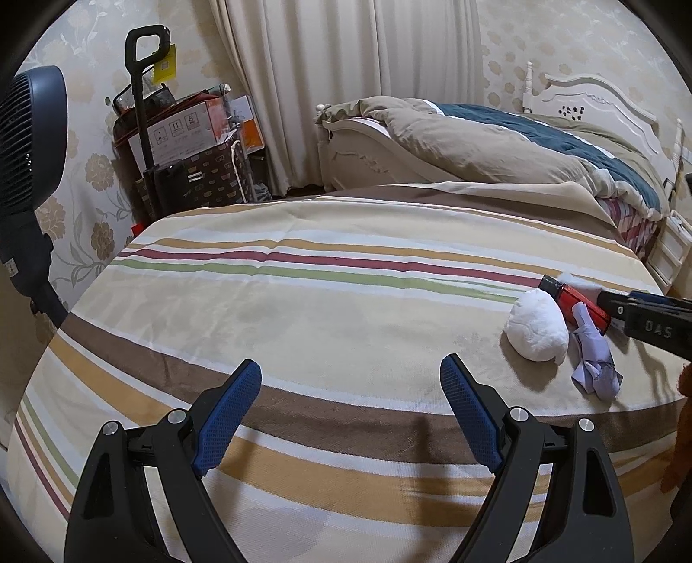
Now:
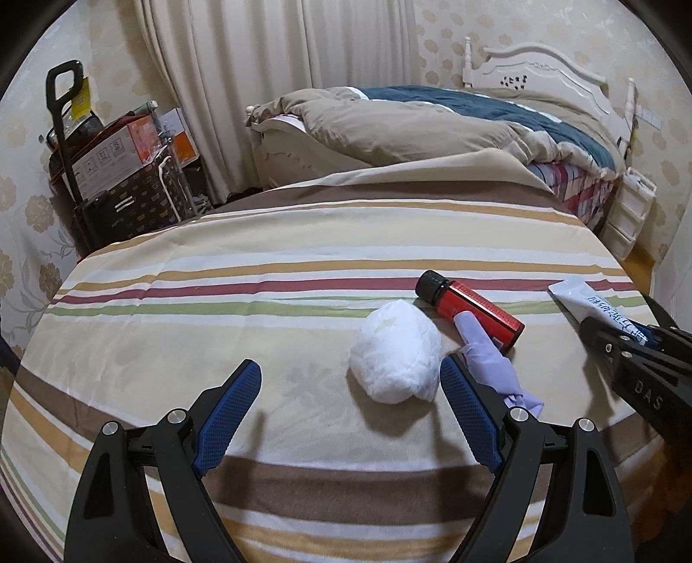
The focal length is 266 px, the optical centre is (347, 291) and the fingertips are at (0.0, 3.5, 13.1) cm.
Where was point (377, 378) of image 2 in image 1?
[541, 339]
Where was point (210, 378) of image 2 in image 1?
[371, 341]
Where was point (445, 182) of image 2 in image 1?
[538, 206]
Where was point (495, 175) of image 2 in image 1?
[576, 206]
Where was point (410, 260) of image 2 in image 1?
[526, 264]
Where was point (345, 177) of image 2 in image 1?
[456, 186]
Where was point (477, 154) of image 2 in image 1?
[563, 186]
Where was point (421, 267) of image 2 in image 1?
[534, 271]
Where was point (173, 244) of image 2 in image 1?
[291, 216]
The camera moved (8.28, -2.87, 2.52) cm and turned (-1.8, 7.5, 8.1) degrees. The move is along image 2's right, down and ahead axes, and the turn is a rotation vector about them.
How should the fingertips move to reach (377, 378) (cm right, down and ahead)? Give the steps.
Match in image 1: (541, 339)
Lens distortion: too large to triangulate
Depth ≈ 10.9 cm
Right of the camera ≈ 1.3 cm
Down from the camera ≈ 3.7 cm
From the fingertips = (right, down, depth) - fingertips = (1.3, 3.7, 10.9) - (0.0, 3.5, 13.1) = (1.3, 0.2, -2.2) cm
Is that point where the fingertips would close? yes
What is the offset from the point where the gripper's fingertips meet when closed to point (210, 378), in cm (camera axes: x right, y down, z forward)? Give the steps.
Match in image 1: (371, 341)
Lens distortion: too large to triangulate
Depth ≈ 13.9 cm
Right of the camera ≈ -8.3 cm
Down from the camera ≈ 5.3 cm
From the fingertips = (right, down, depth) - fingertips = (-8.3, 5.3, 13.9) - (0.0, 3.5, 13.1) = (-8.3, 1.8, 0.8) cm
Is that point where the fingertips would close? no
